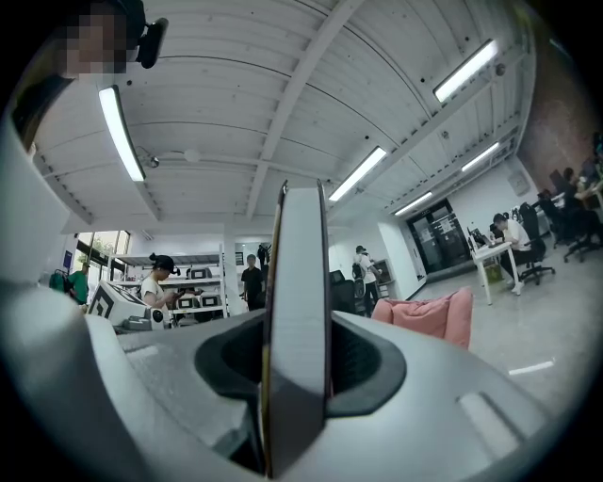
<question>The spot at pixel (364, 227) — depth? Measure in m. Round it. Digits only.</question>
<answer>4.2</answer>
<question>The spot at pixel (232, 184) — depth? Measure in m. Round it. Digits only.</question>
<answer>2.2</answer>
<question>The spot at pixel (252, 134) — depth? Measure in m. Round it. Digits only.</question>
<answer>1.5</answer>
